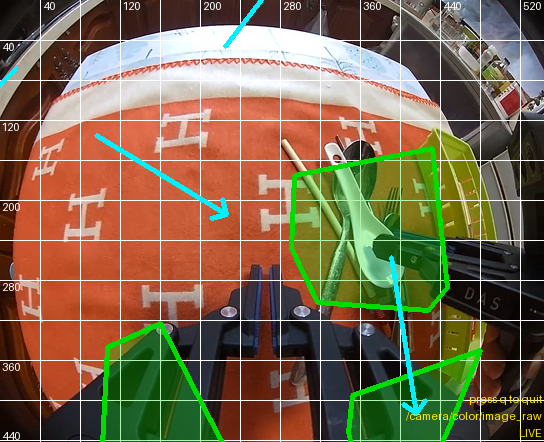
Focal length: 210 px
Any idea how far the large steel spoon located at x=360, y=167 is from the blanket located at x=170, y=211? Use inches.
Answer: ~6 inches
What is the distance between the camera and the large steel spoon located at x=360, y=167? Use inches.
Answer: ~6 inches
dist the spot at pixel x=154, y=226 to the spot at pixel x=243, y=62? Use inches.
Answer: ~8 inches
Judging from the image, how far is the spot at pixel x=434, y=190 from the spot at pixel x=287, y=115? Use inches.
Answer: ~7 inches
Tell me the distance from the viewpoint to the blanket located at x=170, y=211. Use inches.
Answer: ~6 inches
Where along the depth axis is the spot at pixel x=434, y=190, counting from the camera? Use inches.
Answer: ~7 inches
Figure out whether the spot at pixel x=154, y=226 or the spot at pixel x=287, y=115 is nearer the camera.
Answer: the spot at pixel x=154, y=226
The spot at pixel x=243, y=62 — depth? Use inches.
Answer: ~8 inches
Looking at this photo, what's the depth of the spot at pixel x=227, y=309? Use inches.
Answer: ~3 inches
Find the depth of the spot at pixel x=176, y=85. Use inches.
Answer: ~7 inches
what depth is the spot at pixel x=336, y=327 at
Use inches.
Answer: ~3 inches
